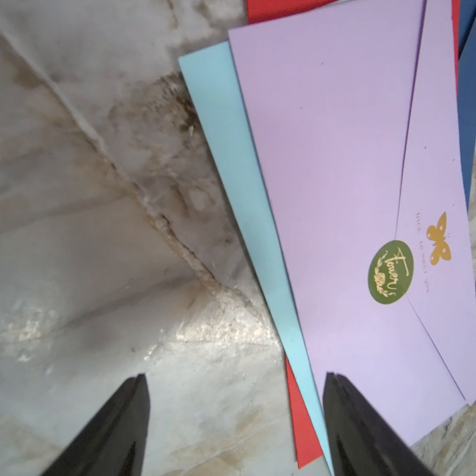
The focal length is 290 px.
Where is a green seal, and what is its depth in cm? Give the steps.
Pixel: (391, 272)
Edges: (385, 303), (396, 240)
Size in the image = √((396 - 385)² + (303 - 240)²) = 64 px
Actual size ≈ 3.3 cm
Depth = focal length · actual size / size in the image = 290 · 3.3 / 64 = 15.0 cm
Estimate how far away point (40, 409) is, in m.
0.10
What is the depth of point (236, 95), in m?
0.11
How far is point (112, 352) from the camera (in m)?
0.11
